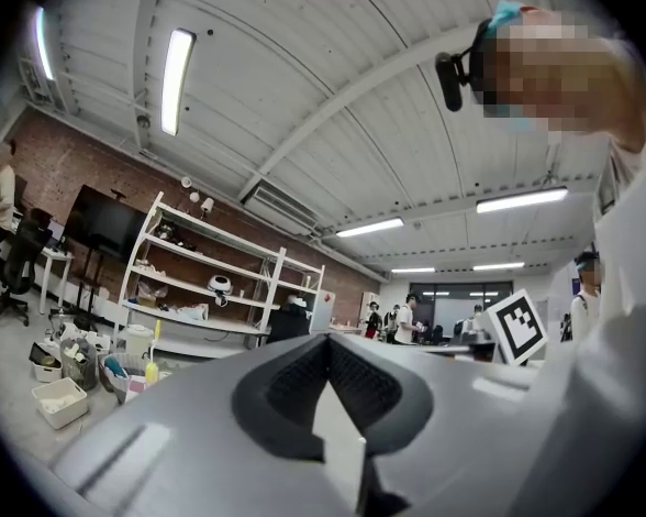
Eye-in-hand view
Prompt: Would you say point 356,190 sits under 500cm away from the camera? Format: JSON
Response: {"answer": true}

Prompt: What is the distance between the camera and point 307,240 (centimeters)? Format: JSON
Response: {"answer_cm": 376.4}

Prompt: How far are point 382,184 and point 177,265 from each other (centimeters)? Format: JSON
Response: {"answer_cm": 328.2}

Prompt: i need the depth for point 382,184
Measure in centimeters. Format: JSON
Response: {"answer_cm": 207.7}

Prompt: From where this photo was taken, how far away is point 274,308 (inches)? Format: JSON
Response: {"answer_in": 101.5}

